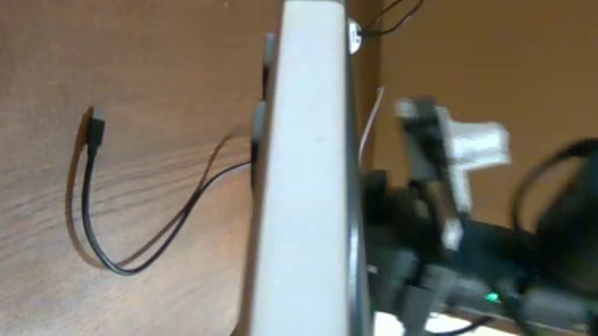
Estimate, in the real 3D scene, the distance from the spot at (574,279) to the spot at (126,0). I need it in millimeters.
348 mm
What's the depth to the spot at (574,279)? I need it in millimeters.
287 mm
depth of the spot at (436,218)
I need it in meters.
0.303 m
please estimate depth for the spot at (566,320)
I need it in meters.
0.313 m
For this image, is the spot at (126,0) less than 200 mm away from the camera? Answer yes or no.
no
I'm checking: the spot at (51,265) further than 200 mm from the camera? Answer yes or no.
yes
